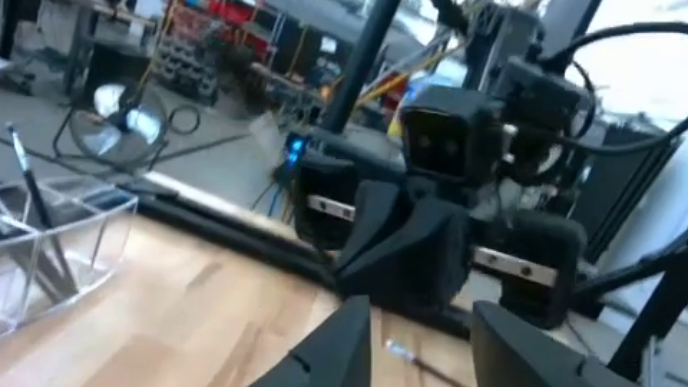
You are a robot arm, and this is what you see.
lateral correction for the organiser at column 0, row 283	28 cm to the left
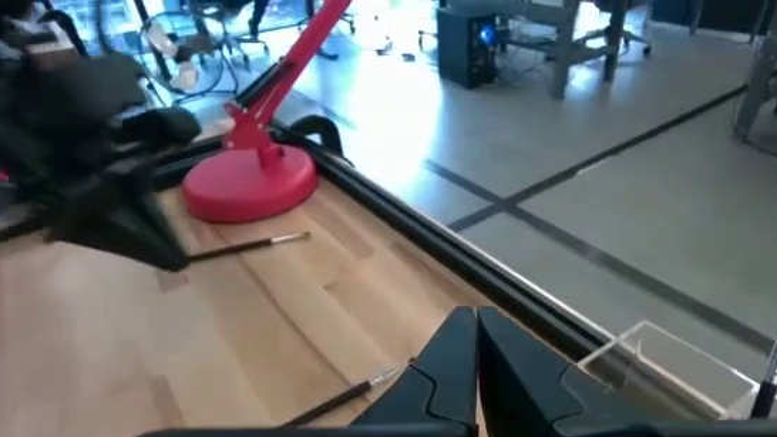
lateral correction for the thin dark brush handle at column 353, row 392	7 cm to the left
